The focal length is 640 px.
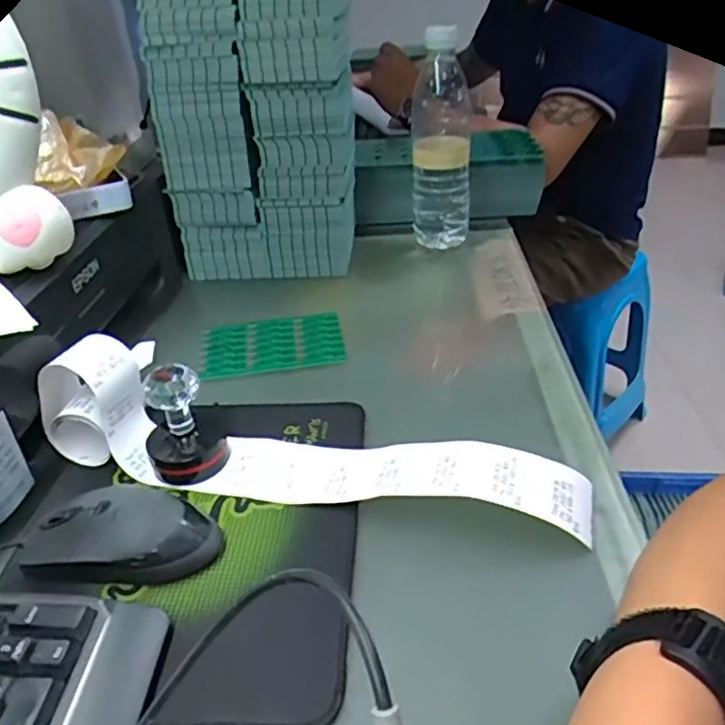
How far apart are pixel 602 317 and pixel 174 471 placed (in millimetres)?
967

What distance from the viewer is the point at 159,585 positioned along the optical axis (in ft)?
1.204

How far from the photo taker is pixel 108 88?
1.581 meters

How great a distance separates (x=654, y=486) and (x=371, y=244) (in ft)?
2.422

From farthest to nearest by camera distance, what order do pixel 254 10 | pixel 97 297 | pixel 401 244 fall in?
pixel 401 244 > pixel 254 10 > pixel 97 297

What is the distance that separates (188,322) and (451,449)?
0.419 meters

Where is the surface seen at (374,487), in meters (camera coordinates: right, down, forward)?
(0.008, 0.078, 0.404)

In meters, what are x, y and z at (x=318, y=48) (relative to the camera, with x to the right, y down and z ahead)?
(-0.040, -0.283, 0.579)

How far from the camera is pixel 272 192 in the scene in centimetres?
65.6

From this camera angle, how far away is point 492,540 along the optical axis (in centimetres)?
36.1

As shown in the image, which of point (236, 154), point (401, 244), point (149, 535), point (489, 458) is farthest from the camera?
point (401, 244)

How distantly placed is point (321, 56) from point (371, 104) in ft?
1.851

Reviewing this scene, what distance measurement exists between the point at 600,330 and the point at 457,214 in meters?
0.609

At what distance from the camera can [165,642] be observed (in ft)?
1.077

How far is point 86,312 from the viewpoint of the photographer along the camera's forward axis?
502mm

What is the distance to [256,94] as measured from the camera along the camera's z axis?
0.610 metres

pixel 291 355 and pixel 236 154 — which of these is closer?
pixel 291 355

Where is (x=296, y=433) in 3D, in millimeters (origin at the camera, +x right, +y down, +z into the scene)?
(-49, 53, 474)

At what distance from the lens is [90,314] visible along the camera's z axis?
0.507m

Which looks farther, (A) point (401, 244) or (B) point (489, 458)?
(A) point (401, 244)

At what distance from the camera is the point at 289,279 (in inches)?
27.66

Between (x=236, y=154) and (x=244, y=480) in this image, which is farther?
(x=236, y=154)

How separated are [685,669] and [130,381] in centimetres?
37.8
